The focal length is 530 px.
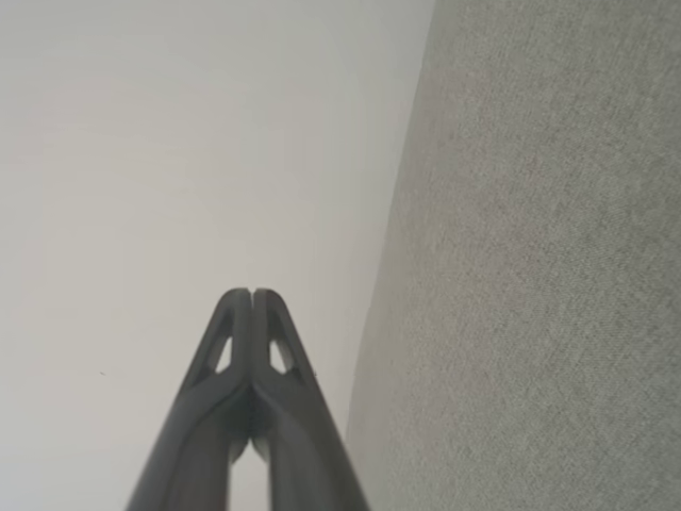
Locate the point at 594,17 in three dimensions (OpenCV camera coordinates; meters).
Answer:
(0.092, -0.087, 0.200)

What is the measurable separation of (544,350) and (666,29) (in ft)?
0.421

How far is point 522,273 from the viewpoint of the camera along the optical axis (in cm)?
25.1

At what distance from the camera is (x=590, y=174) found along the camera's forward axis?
205mm

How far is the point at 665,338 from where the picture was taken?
0.178m

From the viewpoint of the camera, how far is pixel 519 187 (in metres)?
0.252

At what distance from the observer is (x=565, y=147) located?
0.719ft

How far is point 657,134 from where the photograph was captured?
0.176 metres

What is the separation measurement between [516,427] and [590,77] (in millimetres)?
154

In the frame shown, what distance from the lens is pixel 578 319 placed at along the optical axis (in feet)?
0.707

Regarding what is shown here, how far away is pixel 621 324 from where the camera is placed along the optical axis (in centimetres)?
19.4

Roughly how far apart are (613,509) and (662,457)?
1.31 inches

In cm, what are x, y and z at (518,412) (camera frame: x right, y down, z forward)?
(7.8, 7.0, 25.7)

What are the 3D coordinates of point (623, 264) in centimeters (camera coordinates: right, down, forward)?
(9.3, 0.3, 19.3)

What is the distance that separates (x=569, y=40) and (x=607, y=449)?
0.496ft

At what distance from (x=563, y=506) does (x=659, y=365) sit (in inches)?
3.18

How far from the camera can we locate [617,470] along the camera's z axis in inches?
7.87
